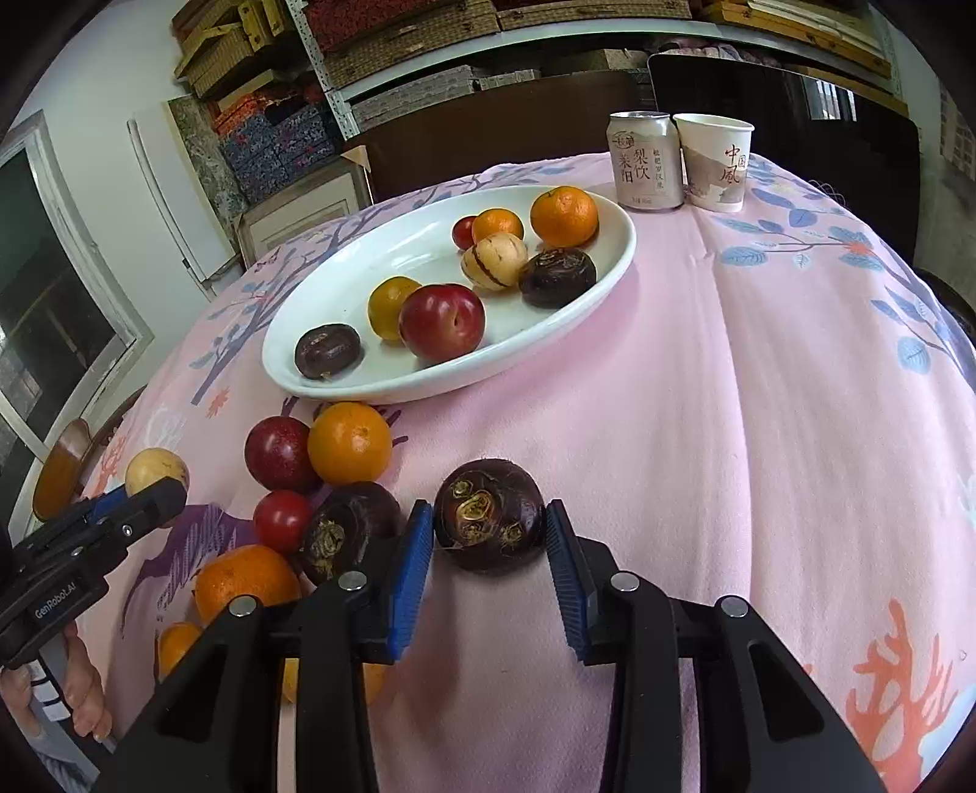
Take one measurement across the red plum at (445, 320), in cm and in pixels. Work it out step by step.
Physical span ~ 4.1 cm
Endpoints: (400, 335), (483, 308)
Apparent span = sqrt((483 - 400)**2 + (335 - 308)**2) = 87 px
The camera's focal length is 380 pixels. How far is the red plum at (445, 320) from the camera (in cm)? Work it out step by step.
Depth = focal length * physical span / apparent span = 380 * 4.1 / 87 = 17.9 cm
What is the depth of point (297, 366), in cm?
20.0
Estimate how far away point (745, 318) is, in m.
0.159
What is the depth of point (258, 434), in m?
0.153
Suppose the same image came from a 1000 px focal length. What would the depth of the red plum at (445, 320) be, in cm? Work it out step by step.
Depth = focal length * physical span / apparent span = 1000 * 4.1 / 87 = 47.1 cm
